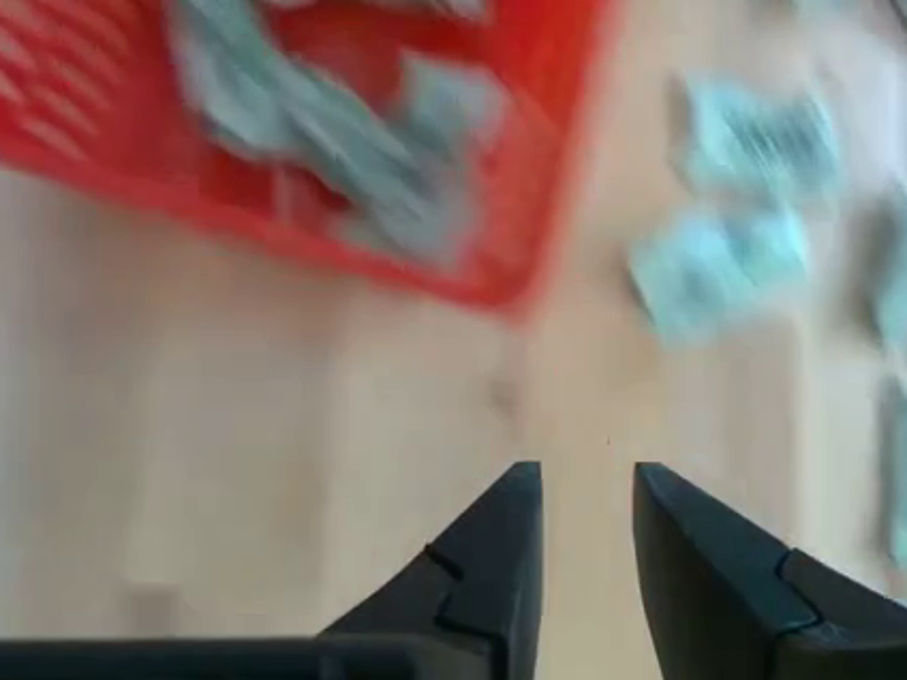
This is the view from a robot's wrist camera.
**Question:** In the real world, how wide is the pale green paper packet @ (762, 150)? Give it in centimetres.
**Answer:** 3.0 centimeters

**Question:** Distance from the red basket @ (24, 82) to the pale green paper packet @ (762, 150)? Give it in centimetres.
**Answer:** 18.7 centimeters

